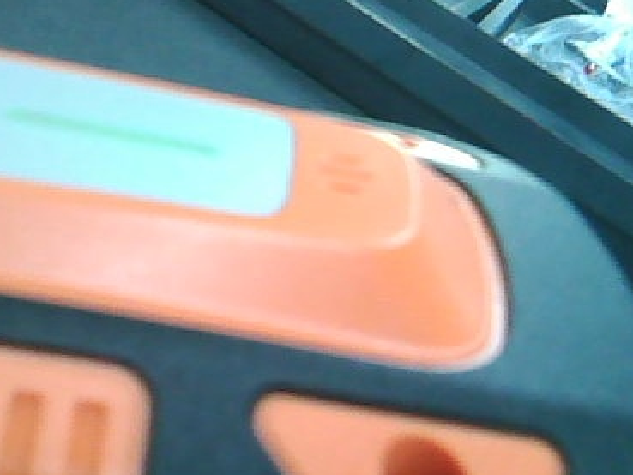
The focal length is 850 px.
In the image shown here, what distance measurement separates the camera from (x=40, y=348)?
2.33 inches

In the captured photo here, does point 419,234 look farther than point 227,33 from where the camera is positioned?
No

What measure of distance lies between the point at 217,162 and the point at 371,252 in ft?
0.057

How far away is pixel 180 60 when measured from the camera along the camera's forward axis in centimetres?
68.8

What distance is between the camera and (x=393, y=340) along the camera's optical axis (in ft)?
0.207

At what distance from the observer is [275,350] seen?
0.200 feet

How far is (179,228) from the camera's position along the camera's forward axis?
0.067m

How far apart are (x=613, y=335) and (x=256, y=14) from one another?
72.8 centimetres

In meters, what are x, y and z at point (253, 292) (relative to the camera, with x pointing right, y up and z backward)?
(-0.005, -0.004, -0.064)

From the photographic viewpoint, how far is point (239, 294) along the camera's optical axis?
6.4 cm

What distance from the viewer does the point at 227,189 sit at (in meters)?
0.072

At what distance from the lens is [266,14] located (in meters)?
0.757

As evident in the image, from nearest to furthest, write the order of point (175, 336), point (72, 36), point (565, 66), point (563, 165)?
point (175, 336)
point (72, 36)
point (563, 165)
point (565, 66)

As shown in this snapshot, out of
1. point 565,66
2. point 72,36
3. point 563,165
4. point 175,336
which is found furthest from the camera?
point 565,66

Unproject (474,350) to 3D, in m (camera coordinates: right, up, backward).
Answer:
(0.012, -0.008, -0.064)

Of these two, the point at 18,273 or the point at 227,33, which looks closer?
the point at 18,273

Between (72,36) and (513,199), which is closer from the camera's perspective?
(513,199)

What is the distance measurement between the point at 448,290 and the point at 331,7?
2.290 ft

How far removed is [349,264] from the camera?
6.7 cm

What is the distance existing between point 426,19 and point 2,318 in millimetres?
962

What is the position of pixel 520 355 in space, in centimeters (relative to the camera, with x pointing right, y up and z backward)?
(1.5, -0.9, -6.4)

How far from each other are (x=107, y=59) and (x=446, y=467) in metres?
0.614
